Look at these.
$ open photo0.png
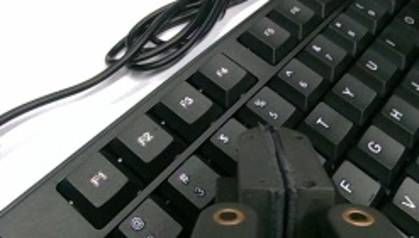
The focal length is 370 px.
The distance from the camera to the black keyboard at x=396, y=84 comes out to 14.4 cm.
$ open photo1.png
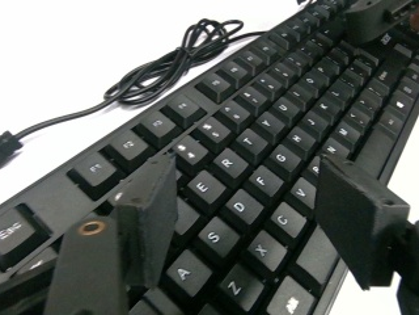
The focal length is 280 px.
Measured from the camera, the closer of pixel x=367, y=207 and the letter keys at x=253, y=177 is pixel x=367, y=207.
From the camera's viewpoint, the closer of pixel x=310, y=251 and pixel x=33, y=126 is pixel x=310, y=251.
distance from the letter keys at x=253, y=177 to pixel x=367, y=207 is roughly 7.0 cm
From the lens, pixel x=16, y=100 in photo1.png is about 16.6 cm away.
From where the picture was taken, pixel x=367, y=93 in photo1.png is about 19.5 cm away.
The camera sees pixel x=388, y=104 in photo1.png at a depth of 19.3 cm.
